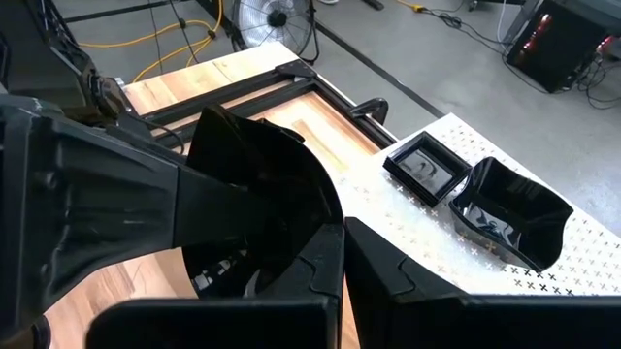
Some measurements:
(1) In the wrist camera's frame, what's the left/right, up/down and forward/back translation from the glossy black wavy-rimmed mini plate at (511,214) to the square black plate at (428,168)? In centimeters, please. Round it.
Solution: left 8 centimetres / up 4 centimetres / forward 1 centimetre
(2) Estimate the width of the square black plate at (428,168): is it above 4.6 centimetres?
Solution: yes
